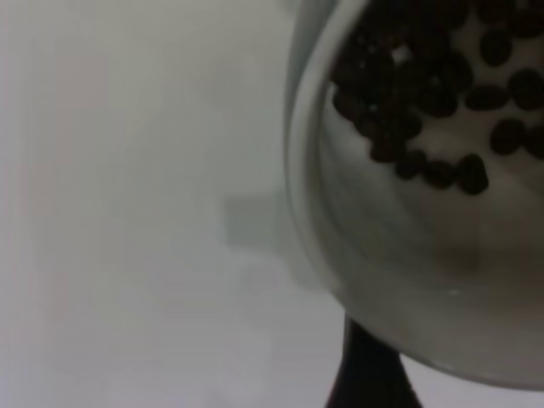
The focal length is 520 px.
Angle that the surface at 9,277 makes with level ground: 0 deg
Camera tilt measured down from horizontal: 65 deg
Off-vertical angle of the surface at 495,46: 85 deg
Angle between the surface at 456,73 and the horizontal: 9 deg
